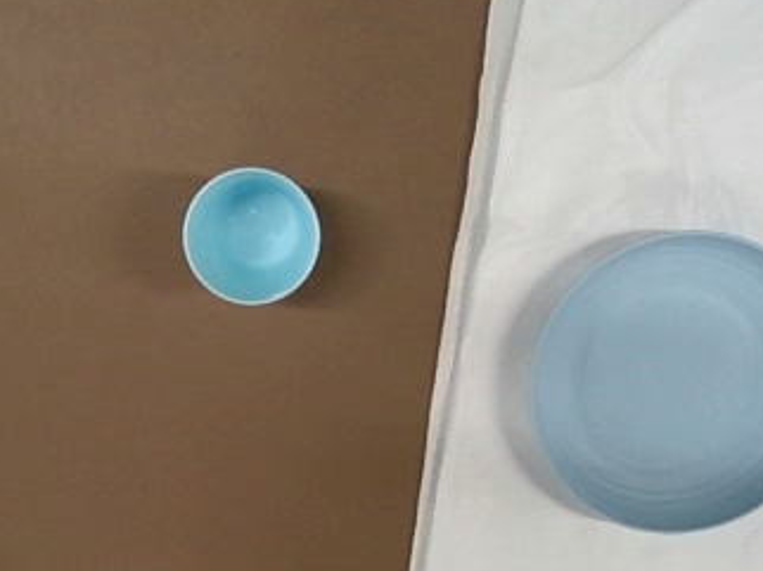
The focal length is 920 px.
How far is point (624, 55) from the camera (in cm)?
56.7
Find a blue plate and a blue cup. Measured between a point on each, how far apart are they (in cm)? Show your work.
Blue plate: at (688, 358), depth ≈ 59.7 cm
Blue cup: at (249, 226), depth ≈ 58.6 cm
Offset across the image ≈ 29.7 cm
Depth offset = 59.7 − 58.6 = 1.1 cm
Straight-line distance = √(offset across the image² + depth offset²) = √(29.7² + 1.1²) = 29.7 cm
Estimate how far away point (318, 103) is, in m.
0.579
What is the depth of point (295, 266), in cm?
57.7
